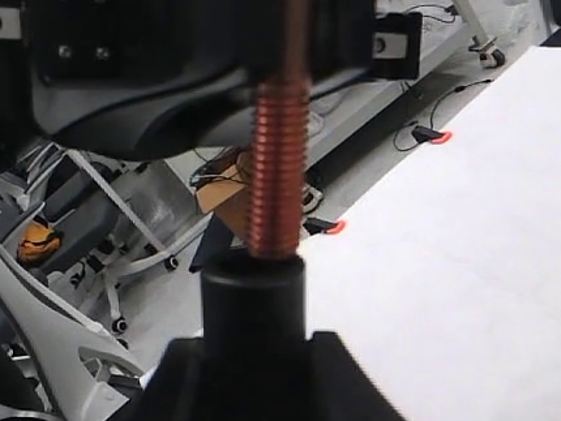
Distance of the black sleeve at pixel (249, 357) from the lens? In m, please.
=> 0.105m
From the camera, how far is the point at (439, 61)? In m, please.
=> 2.310m
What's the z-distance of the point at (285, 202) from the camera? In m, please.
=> 0.105m
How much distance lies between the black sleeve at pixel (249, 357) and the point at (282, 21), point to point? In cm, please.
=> 5.4cm
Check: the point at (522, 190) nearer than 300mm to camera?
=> No
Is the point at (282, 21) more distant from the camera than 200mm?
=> No
